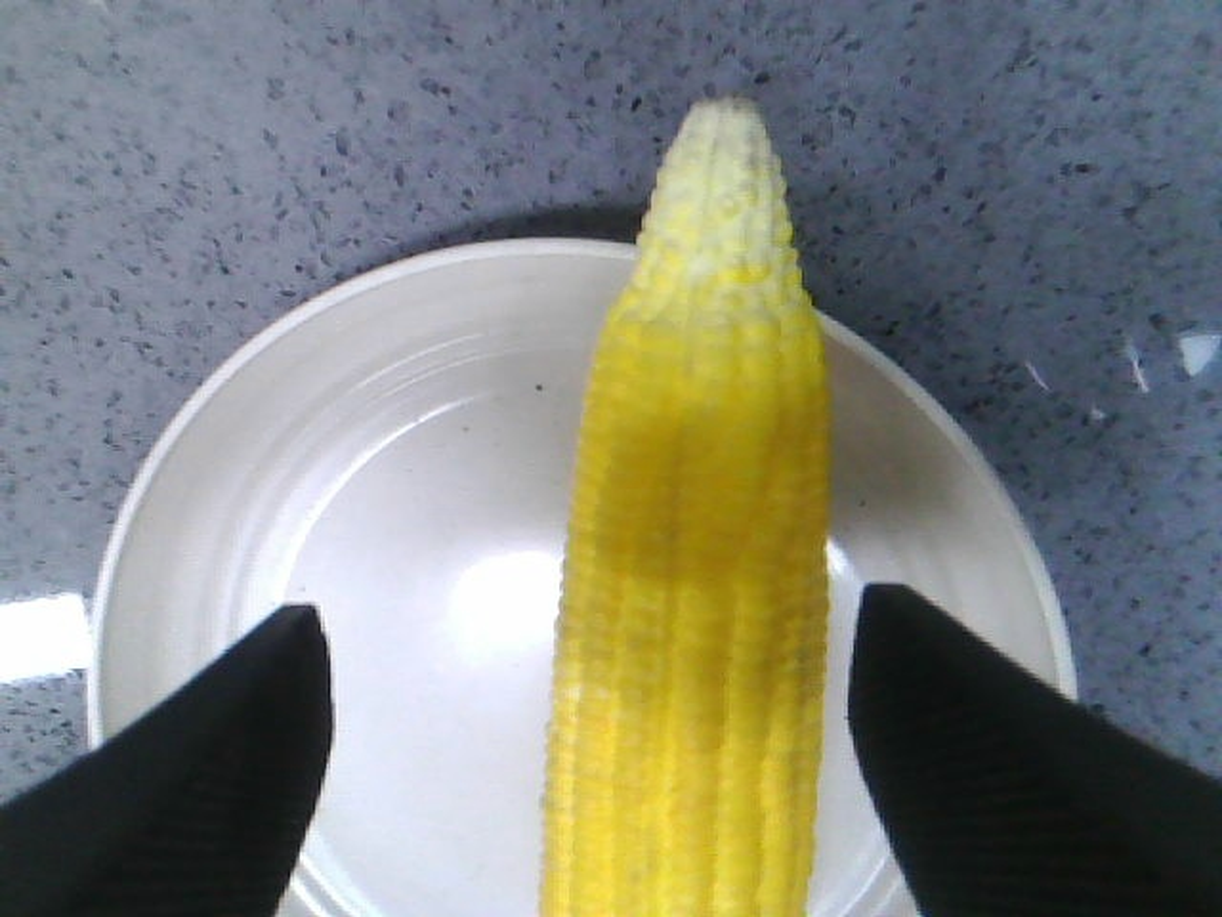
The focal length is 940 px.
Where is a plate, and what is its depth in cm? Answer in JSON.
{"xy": [371, 467], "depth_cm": 20.1}
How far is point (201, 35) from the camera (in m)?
0.204
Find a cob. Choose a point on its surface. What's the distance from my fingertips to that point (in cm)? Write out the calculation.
Where the fingertips would meet: at (592, 656), depth ≈ 12.0 cm
Cob: at (684, 734), depth ≈ 14.7 cm
Forward = object depth - fingertip depth = 14.7 - 12.0 = 2.7 cm
Right of the fingertips ≈ 1.4 cm
Down from the fingertips ≈ 1.9 cm
Total distance = sqrt(forward^2 + right^2 + down^2) = sqrt(2.7^2 + 1.4^2 + 1.9^2) = 3.6 cm
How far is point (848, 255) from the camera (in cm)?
19.5
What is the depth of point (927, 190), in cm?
19.2
